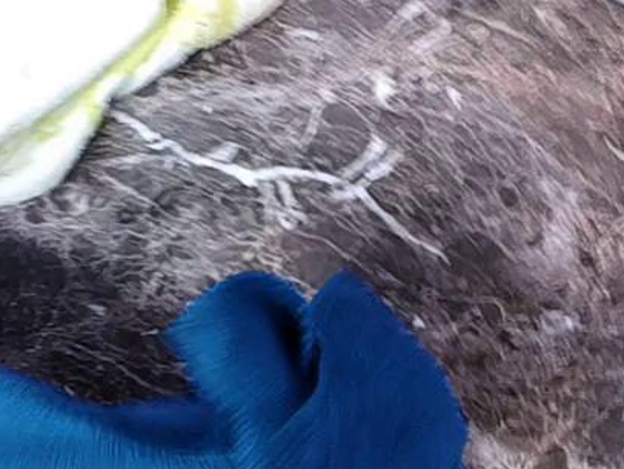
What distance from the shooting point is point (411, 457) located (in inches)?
6.25

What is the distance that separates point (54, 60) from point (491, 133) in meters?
0.194

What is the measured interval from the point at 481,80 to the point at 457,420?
0.139 metres

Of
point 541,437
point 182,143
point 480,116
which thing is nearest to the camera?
point 541,437

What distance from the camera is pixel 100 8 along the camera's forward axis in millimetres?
218

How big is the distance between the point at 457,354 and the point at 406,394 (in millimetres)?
35

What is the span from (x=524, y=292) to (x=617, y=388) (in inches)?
2.14

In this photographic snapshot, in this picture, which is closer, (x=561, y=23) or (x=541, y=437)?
(x=541, y=437)

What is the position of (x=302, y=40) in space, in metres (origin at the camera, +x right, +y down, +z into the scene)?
(-0.003, -0.090, 0.235)

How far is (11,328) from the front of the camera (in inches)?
8.92

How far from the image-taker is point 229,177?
225 mm

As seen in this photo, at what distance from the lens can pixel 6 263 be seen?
0.235m

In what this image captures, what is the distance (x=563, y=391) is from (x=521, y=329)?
29mm

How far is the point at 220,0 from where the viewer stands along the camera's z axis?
0.732 feet

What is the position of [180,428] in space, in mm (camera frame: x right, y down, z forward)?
(-47, 71, 180)

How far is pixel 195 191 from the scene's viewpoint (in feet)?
0.741

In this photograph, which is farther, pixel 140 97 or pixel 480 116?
pixel 140 97

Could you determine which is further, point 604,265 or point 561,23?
point 561,23

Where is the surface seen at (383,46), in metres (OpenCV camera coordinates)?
(0.034, -0.084, 0.227)

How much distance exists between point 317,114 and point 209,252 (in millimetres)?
75

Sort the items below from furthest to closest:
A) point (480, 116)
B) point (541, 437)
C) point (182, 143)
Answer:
1. point (182, 143)
2. point (480, 116)
3. point (541, 437)

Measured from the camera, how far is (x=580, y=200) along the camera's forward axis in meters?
0.198

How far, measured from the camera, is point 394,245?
20.6 centimetres
